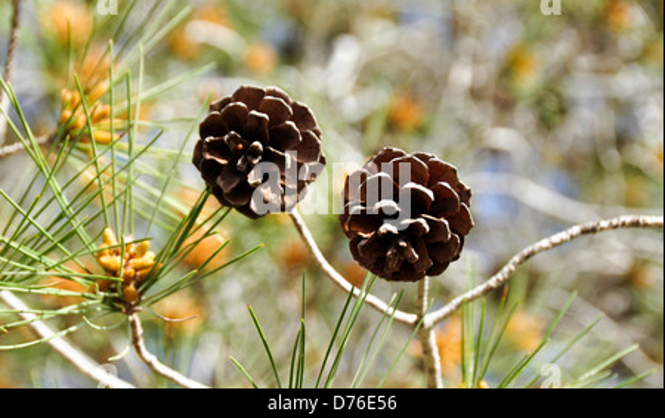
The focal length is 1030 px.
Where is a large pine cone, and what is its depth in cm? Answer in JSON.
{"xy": [405, 214], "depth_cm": 41.8}
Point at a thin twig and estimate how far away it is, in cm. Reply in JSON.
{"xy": [342, 279], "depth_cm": 44.7}
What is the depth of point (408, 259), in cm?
41.2
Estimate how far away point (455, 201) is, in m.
0.418
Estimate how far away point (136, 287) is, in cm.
45.3
